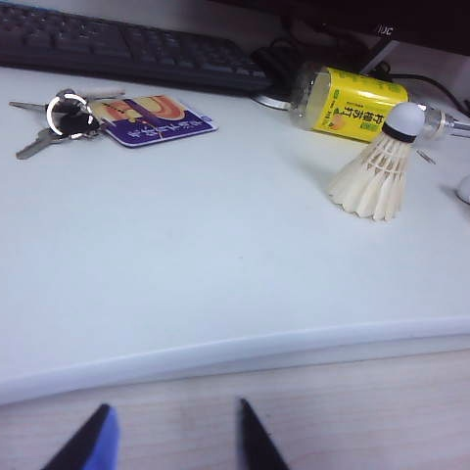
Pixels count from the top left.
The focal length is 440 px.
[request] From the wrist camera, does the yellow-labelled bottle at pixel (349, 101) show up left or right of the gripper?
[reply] right
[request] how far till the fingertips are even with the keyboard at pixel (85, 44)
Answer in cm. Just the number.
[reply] 39.5
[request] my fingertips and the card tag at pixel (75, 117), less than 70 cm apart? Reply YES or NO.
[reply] YES
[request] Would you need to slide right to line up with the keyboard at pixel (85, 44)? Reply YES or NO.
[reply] NO
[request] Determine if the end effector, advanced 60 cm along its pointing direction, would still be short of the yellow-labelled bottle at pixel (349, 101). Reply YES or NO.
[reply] NO
